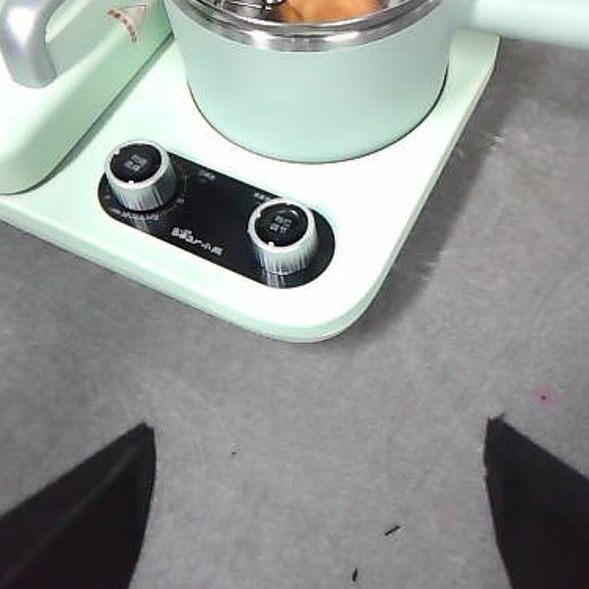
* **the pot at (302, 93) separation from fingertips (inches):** 10
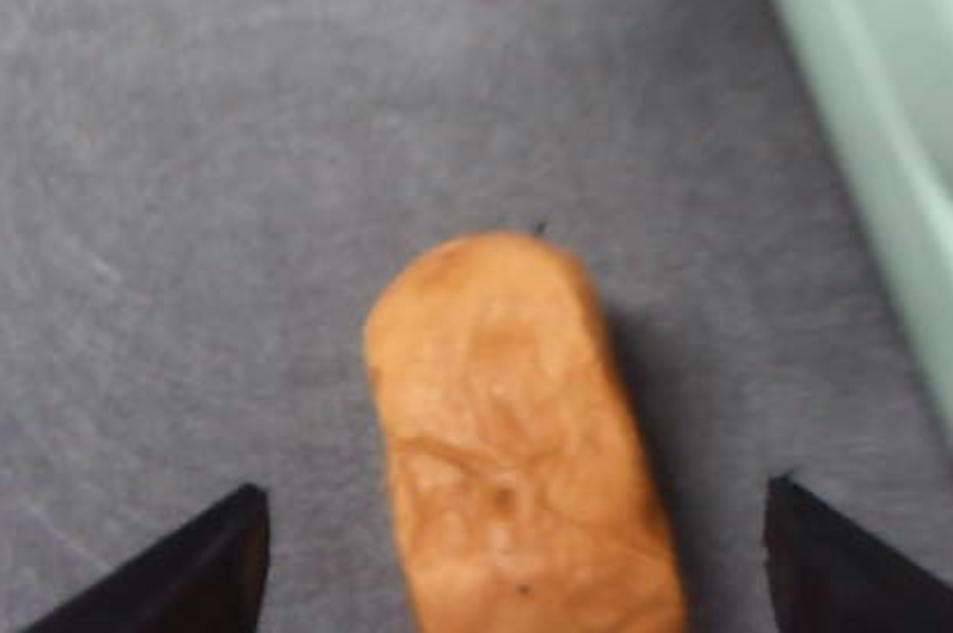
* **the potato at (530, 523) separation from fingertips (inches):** 2
